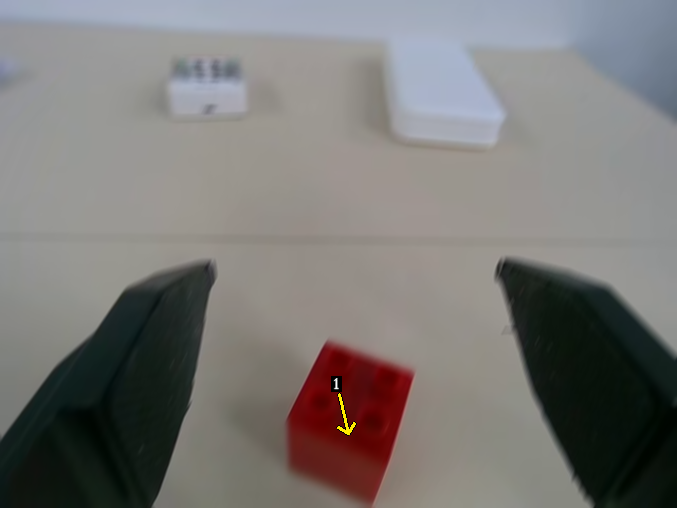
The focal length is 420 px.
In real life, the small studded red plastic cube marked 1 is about 46 mm long.
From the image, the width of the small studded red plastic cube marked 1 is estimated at 33 mm.
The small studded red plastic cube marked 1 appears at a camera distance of 124 mm.
